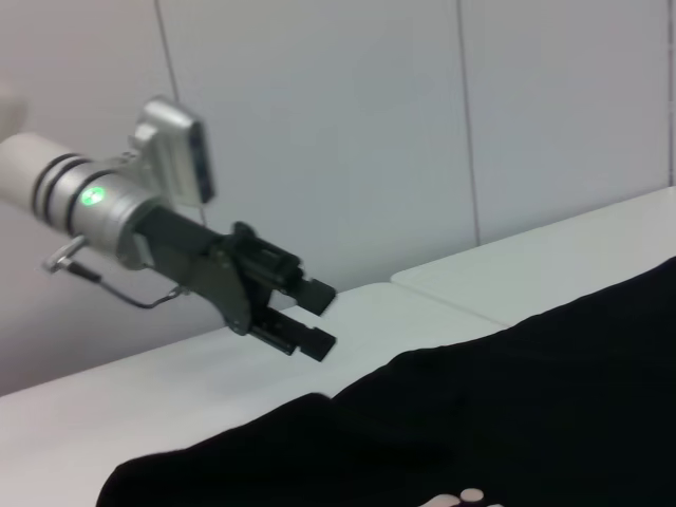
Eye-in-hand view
proximity winner the spot at 80,371 vs the spot at 615,210:
spot at 80,371
depth offset the spot at 97,346 relative to the spot at 565,439 (mm):
339
nearer of the spot at 107,432 and the spot at 613,54:
spot at 107,432
the spot at 635,68 camera depth (mm):
1023
